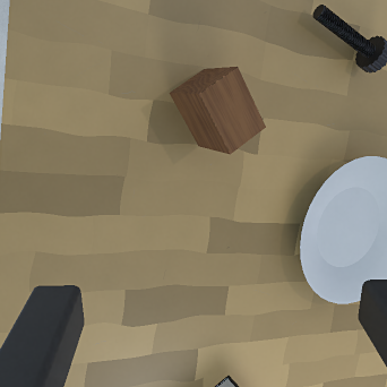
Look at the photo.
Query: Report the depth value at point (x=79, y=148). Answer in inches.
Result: It's about 12.1 inches away.
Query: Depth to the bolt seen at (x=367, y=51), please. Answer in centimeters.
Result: Roughly 37.9 centimeters.
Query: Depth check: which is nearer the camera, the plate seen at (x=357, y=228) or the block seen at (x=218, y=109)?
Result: Pretty sure it's the block.
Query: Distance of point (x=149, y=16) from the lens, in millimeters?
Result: It's 310 millimeters away.
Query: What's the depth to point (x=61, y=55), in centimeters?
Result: The camera is 28.9 centimeters from point (x=61, y=55).
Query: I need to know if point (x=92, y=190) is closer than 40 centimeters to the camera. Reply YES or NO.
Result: YES
